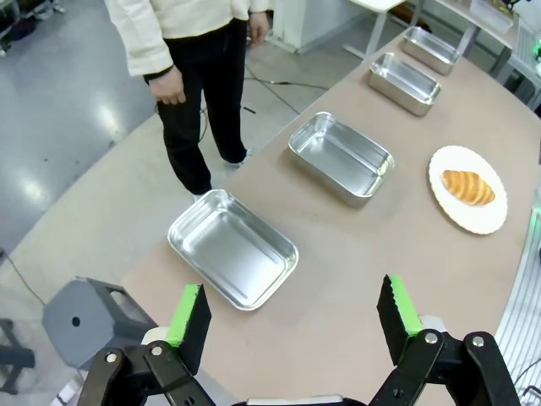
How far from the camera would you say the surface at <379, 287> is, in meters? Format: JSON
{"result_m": 0.489}

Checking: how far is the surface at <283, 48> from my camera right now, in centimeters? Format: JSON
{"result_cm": 216.8}

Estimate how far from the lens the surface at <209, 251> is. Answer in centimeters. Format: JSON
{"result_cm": 50.1}

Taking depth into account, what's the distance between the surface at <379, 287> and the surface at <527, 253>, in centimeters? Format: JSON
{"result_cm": 63.4}

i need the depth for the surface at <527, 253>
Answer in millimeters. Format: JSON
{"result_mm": 691}

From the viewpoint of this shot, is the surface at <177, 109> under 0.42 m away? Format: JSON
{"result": false}

